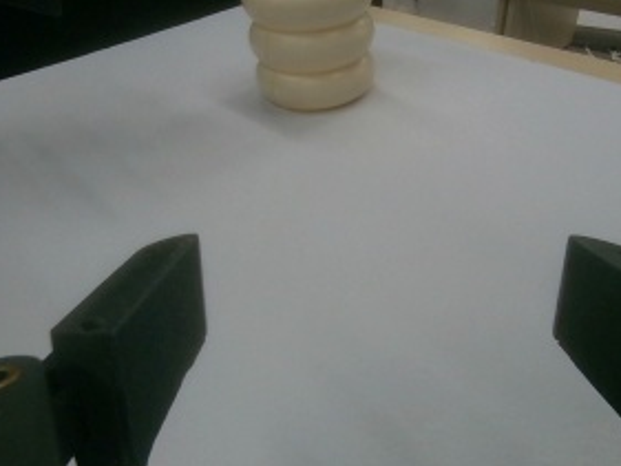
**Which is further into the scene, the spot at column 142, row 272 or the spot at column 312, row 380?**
The spot at column 312, row 380.

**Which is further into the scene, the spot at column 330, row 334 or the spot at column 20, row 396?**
The spot at column 330, row 334.

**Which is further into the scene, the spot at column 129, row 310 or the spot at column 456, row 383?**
The spot at column 456, row 383.

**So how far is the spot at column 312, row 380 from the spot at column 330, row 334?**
About 2.6 cm.

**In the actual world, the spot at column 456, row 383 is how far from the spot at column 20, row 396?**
About 18.0 cm.

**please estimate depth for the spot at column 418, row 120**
About 37.3 cm.

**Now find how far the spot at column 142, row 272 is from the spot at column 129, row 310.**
About 1.3 cm.

